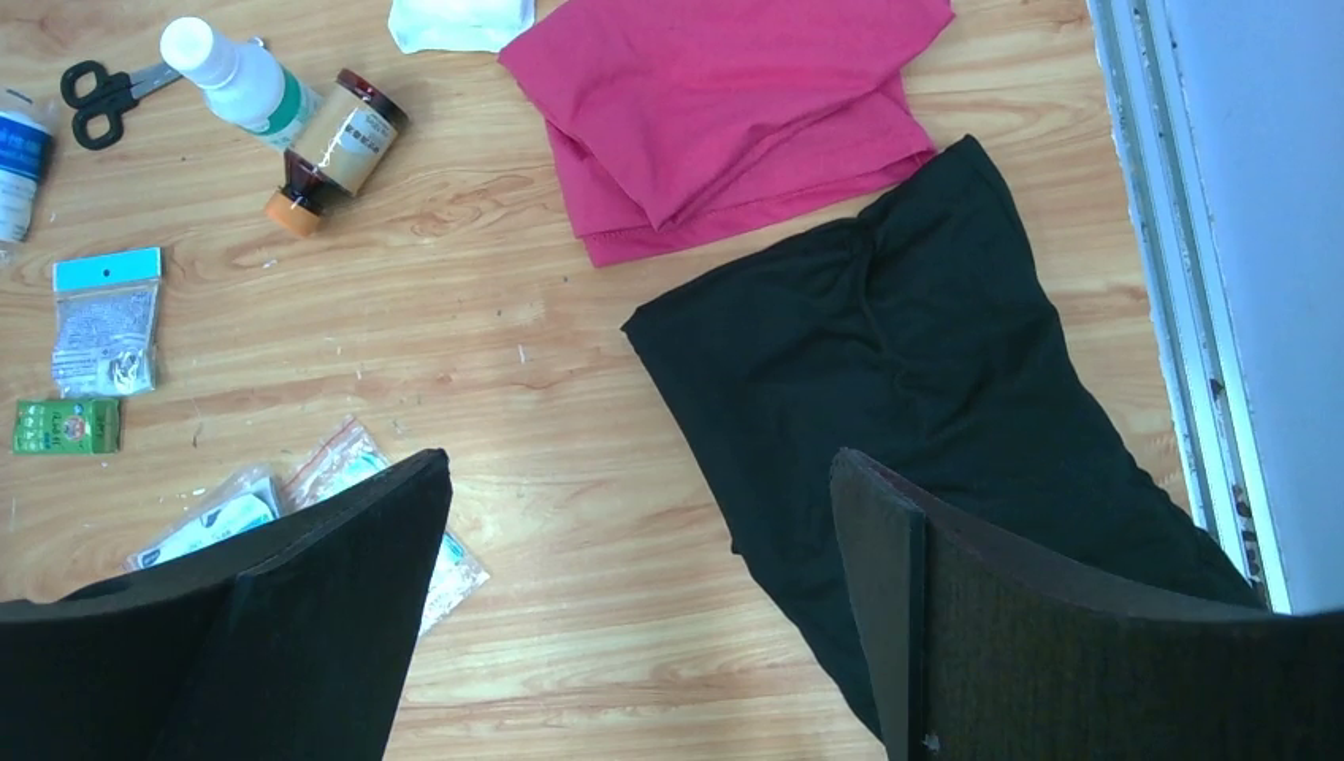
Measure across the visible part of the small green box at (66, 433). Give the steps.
True size ~ 3.4 cm
Opposite edges: (66, 400), (66, 454)
Size in the image = 454 - 400 = 54 px
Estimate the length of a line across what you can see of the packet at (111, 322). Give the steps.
True size ~ 6.7 cm
Opposite edges: (56, 321), (156, 323)
Size in the image = sqrt((156 - 56)**2 + (323 - 321)**2) = 100 px
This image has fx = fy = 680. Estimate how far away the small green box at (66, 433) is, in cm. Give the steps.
Depth = focal length * true size / size in the image = 680 * 3.4 / 54 = 42.8 cm
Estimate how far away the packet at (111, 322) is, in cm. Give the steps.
Depth = focal length * true size / size in the image = 680 * 6.7 / 100 = 45.6 cm
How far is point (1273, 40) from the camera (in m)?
0.349
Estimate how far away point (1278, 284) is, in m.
0.368
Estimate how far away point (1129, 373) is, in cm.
37.5
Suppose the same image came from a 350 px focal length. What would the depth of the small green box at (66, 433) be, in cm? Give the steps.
Depth = focal length * true size / size in the image = 350 * 3.4 / 54 = 22.0 cm
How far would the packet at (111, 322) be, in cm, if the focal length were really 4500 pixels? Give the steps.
Depth = focal length * true size / size in the image = 4500 * 6.7 / 100 = 301.5 cm
